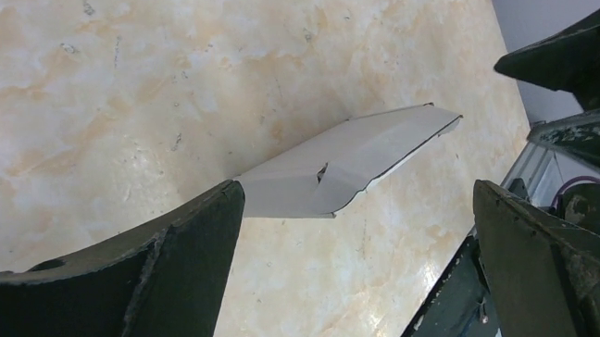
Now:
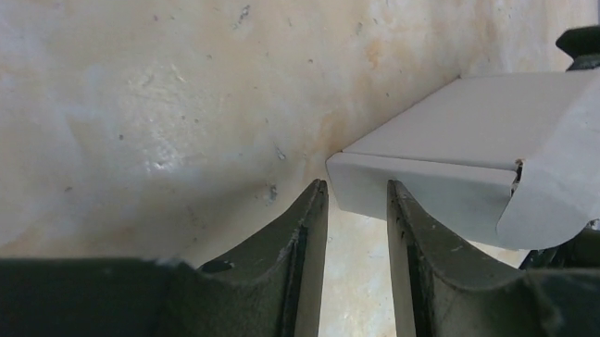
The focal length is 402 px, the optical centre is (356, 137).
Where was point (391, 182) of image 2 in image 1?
moved
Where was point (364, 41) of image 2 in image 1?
[268, 126]
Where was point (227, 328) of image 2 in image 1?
on the gripper
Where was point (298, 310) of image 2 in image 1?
on the gripper
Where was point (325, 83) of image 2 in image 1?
[244, 163]
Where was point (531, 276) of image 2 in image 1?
on the gripper
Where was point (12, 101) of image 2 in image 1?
[59, 228]
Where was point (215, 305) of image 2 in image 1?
on the gripper
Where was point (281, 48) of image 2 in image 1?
[207, 151]
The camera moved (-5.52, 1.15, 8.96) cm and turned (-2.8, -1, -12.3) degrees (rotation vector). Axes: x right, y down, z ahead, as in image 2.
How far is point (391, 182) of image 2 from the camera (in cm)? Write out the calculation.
Match in image 1: it moved, so can't triangulate
Estimated depth ≈ 14.1 cm
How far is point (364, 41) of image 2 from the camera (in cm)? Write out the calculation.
Match in image 1: (268, 126)
Lens distortion: small
With the camera's turn undone = (268, 126) rotated by (2.8, 1, 12.3) degrees = (281, 89)
Disparity in x = 281 - 364 = -83 px
Pixels from centre = 281 - 356 = -75 px
Depth = (focal length × move right - pixels from centre × move ahead) / disparity = (402 × (-5.52) - (-75) × 8.96) / (-83) = (-2219.04 - (-672)) / (-83) = -1547.04 / (-83) = 18.6 cm
